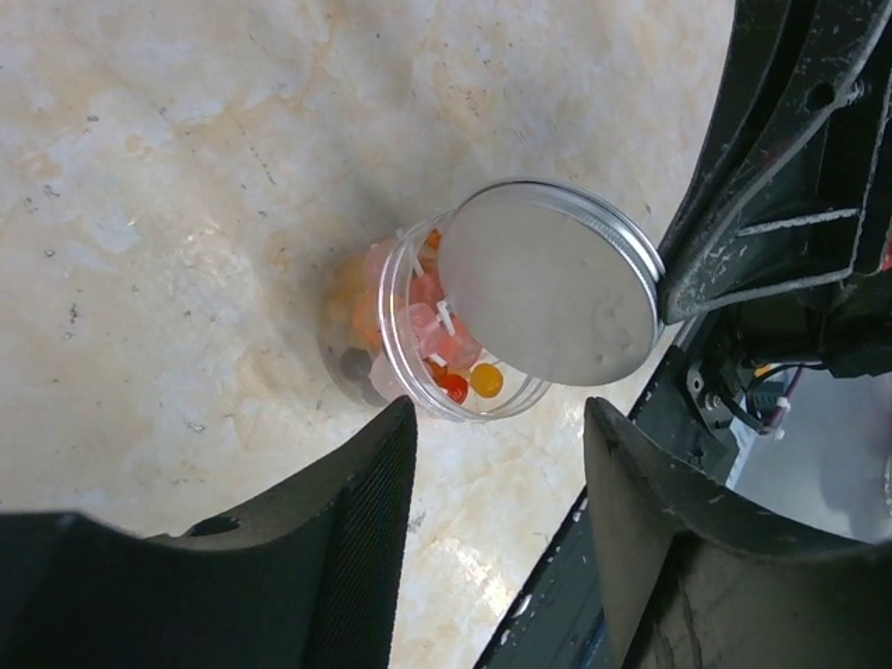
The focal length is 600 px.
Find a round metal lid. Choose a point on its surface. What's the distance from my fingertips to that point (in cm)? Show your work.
Where the fingertips would meet: pixel (500, 413), depth ≈ 14.9 cm
Round metal lid: pixel (549, 265), depth ≈ 19.3 cm
Ahead = object depth − fingertip depth = 19.3 − 14.9 = 4.4 cm
Right of the fingertips ≈ 1.6 cm
Down from the fingertips ≈ -4.1 cm
Total distance = √(ahead² + right² + down²) = √(4.4² + 1.6² + (-4.1)²) = 6.2 cm
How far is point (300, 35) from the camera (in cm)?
24.6
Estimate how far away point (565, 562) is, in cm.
33.6
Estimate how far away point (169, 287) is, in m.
0.209
